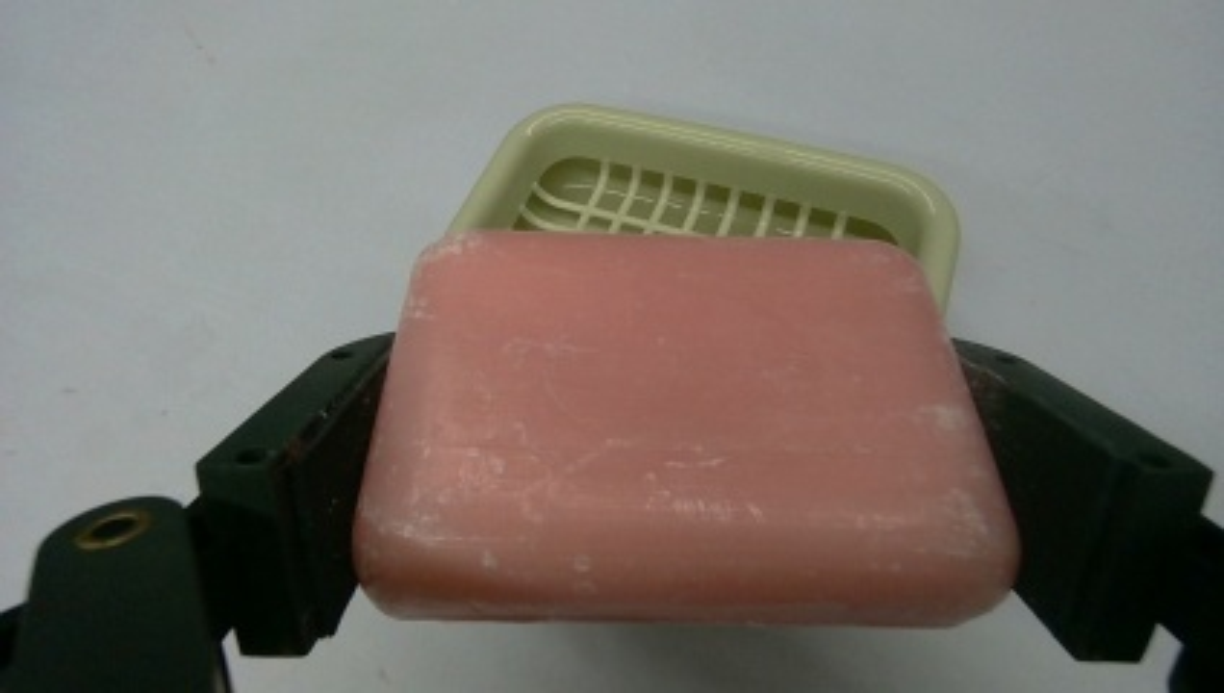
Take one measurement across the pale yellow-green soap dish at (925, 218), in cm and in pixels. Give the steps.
Physical size: about 12.1 cm
Edge pixels: (488, 163), (958, 238)
Size in pixels = sqrt((958 - 488)^2 + (238 - 163)^2) = 476 px
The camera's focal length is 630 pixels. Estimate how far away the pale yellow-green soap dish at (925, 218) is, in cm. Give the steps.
Distance = focal length * physical size / size in pixels = 630 * 12.1 / 476 = 16.0 cm
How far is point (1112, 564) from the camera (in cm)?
6.5
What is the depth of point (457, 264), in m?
0.084
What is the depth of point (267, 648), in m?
0.068
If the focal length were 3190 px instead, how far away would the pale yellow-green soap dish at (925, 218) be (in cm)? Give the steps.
Distance = focal length * physical size / size in pixels = 3190 * 12.1 / 476 = 81.1 cm
